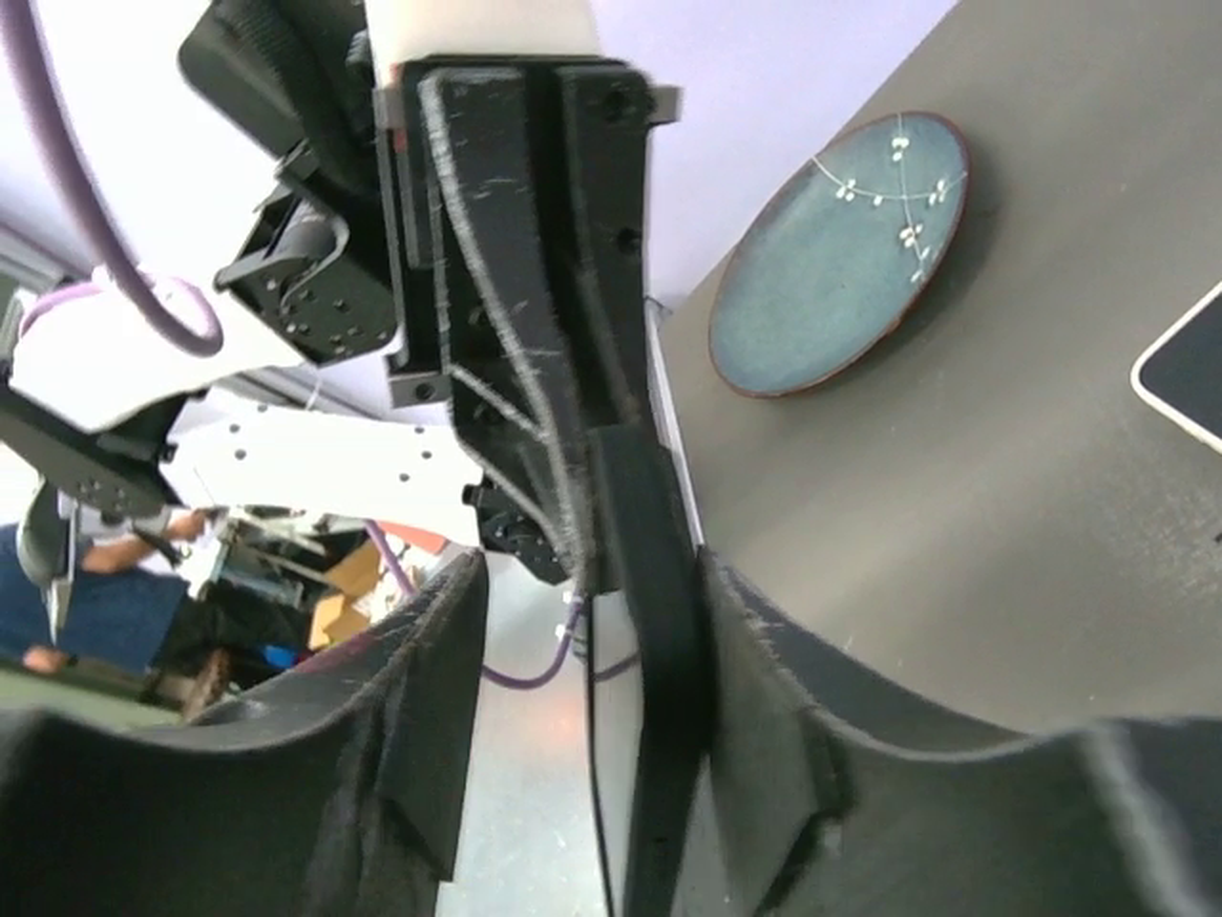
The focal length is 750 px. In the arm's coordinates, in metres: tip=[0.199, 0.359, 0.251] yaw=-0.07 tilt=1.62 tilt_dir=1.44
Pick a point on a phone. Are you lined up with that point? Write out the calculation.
Phone: pixel (1177, 373)
Going straight down, the gripper lands at: (1124, 829)
Offset right in the picture ~ 0.098 m
Offset up in the picture ~ 0.141 m
Picture right, in the arm's axes = (cos(yaw), sin(yaw)) = (cos(-0.07), sin(-0.07)) = (0.998, -0.070)
Picture up, in the arm's axes = (-sin(yaw), cos(yaw)) = (0.070, 0.998)
Move = offset right * picture right + offset up * picture up = 0.098 * (0.998, -0.070) + 0.141 * (0.070, 0.998) = (0.108, 0.134) m
New position = tip + move = (0.199, 0.359) + (0.108, 0.134) = (0.307, 0.493) m
Length of the move = sqrt(0.108**2 + 0.134**2) = 0.172 m
Lined up (within 0.02 m)? 0.172 >= 0.02, so no
